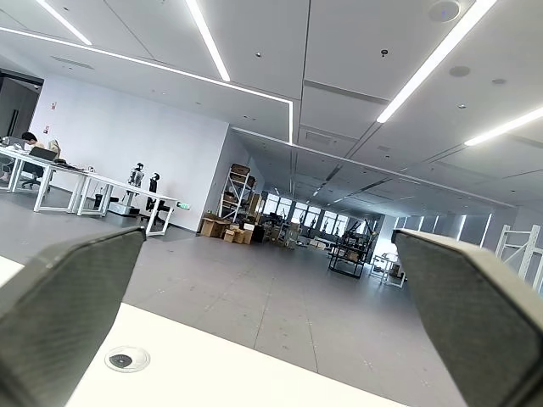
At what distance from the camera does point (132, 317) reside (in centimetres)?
46.3

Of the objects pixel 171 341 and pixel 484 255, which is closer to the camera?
pixel 484 255

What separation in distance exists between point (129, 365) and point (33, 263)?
37.3 centimetres

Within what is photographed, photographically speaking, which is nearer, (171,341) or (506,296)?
(506,296)

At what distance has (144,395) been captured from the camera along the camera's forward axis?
1.000 ft

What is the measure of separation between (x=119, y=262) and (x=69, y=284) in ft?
0.067

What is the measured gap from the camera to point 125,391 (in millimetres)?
302

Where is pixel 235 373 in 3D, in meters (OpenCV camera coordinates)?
(-0.055, 0.240, 0.398)

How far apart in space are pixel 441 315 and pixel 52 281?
0.299 feet

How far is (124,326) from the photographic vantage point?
1.398 ft

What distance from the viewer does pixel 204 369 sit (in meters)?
0.386

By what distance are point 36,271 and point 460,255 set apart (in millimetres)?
92

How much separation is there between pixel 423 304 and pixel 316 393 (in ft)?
1.354

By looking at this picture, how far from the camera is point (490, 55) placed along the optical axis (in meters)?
1.925

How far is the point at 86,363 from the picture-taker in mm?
63

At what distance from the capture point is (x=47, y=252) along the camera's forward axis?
0.185 ft

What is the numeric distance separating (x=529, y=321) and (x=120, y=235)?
98mm

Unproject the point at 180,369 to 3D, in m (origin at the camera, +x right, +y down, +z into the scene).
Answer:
(-0.130, 0.217, 0.370)

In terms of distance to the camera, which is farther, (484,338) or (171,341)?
(171,341)

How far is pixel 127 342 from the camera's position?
1.285 feet

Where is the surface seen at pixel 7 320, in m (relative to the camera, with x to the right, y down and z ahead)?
(-0.045, 0.018, 0.043)
